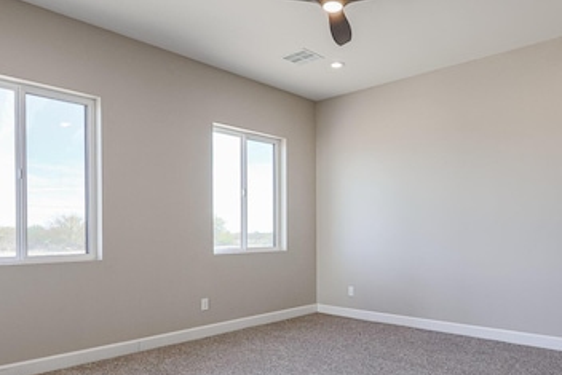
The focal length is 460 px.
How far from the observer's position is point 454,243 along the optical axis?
4.88m

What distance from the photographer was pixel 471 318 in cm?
464

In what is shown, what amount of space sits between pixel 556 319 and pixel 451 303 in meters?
1.05

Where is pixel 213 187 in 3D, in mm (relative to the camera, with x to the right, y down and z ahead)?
(-735, 24, 5134)

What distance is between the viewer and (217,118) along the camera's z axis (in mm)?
5279

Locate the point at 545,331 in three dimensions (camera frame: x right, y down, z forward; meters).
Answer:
(2.55, 1.38, 4.13)

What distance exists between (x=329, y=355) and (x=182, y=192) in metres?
2.22

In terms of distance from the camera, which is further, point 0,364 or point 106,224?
point 106,224

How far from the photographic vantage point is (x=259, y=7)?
3.87m

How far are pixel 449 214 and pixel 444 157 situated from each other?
64 centimetres

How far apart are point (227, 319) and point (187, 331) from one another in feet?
1.83

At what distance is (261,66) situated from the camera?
5.22 m

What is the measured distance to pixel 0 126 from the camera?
3764 millimetres

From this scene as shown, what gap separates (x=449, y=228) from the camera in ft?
16.2

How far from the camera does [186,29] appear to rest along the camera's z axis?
4330 millimetres

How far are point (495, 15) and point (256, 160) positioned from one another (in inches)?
121

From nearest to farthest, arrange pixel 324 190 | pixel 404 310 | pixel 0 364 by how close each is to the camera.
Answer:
1. pixel 0 364
2. pixel 404 310
3. pixel 324 190

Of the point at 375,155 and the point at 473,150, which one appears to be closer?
the point at 473,150

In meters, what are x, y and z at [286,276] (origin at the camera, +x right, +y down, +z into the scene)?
(0.09, 1.18, 5.86)

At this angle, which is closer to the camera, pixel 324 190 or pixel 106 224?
pixel 106 224

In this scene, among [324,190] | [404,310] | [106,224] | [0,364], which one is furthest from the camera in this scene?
[324,190]

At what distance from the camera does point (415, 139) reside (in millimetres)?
5327

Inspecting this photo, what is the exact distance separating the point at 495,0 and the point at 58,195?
3908 millimetres
